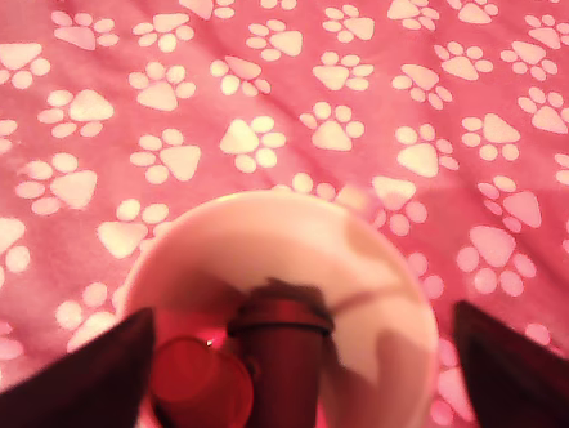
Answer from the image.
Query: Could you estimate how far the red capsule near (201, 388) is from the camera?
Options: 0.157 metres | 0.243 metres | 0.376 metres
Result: 0.157 metres
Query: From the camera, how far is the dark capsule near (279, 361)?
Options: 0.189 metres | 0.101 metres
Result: 0.189 metres
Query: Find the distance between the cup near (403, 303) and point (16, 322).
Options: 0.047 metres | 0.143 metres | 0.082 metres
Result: 0.143 metres
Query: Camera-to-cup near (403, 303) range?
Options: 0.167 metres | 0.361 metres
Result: 0.167 metres
